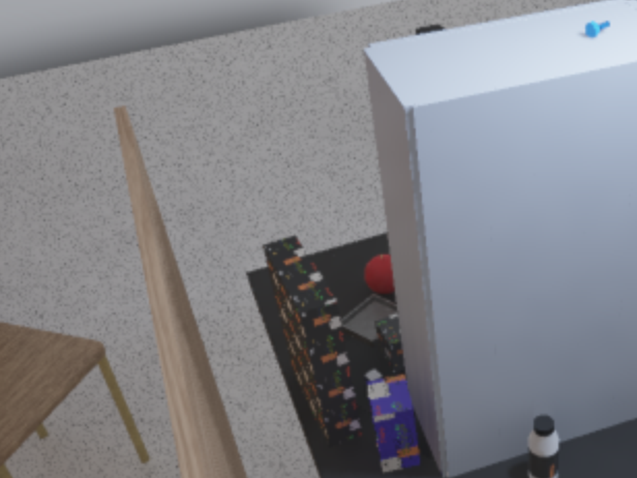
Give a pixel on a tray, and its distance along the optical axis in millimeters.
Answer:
(365, 317), 1507 millimeters

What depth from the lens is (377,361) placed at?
55.44 inches

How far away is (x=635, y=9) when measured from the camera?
3.229 ft

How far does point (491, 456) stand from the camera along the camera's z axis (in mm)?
1167

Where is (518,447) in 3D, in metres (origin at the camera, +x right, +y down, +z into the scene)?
(0.300, 0.318, 1.171)

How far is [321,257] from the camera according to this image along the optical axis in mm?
1699

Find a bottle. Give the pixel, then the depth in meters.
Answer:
[542, 452], 1.084 meters

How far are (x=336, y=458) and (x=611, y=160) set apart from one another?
25.01 inches

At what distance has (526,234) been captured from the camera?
95.5 cm

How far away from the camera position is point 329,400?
3.973ft

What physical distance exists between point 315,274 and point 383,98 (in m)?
0.335

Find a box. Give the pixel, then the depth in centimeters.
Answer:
(393, 423), 114.7 centimeters

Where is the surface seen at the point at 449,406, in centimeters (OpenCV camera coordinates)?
(18.1, 23.4, 109.0)

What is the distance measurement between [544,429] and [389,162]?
433 mm

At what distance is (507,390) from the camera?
3.601 ft

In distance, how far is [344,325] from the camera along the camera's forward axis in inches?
58.19
